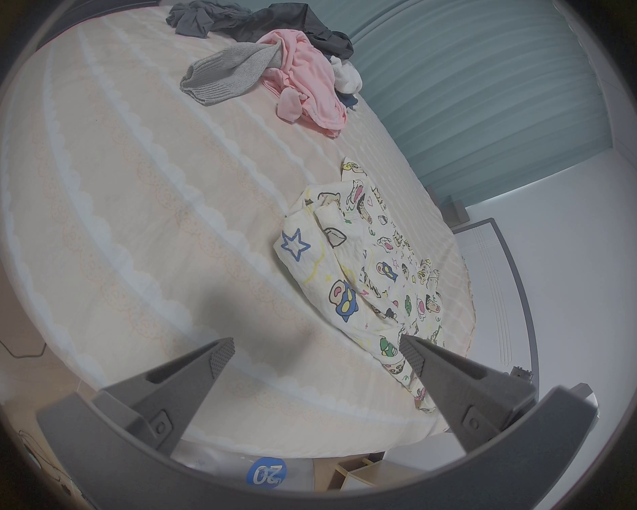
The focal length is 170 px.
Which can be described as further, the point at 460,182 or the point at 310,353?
the point at 460,182

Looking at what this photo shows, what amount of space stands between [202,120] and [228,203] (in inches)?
4.56

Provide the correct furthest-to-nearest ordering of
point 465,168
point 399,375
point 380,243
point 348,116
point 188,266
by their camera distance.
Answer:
point 465,168, point 348,116, point 380,243, point 399,375, point 188,266

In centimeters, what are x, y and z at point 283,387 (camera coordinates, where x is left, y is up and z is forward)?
(3.2, -12.0, 13.4)

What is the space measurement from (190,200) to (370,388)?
1.027ft

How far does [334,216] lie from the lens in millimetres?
150

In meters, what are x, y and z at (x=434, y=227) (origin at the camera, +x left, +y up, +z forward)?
(-0.622, 0.146, 0.830)

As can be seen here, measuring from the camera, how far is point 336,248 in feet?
0.565

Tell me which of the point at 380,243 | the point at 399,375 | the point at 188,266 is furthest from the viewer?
the point at 380,243

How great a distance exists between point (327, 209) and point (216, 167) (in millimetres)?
120

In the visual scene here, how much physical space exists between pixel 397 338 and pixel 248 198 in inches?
11.86

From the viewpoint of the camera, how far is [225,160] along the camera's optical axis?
0.157m

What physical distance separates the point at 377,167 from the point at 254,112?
395 mm

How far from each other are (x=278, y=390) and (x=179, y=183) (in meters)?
0.202

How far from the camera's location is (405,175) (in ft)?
2.598

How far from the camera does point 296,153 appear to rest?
0.783 feet

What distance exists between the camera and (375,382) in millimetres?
220

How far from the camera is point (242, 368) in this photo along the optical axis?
0.117 meters

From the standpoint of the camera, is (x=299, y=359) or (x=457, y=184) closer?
(x=299, y=359)

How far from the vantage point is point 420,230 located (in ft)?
2.090

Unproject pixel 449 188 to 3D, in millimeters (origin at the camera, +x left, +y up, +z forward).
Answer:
(-1233, 621, 1351)

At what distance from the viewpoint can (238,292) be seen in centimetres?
13.5

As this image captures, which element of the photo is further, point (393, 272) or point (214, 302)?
point (393, 272)
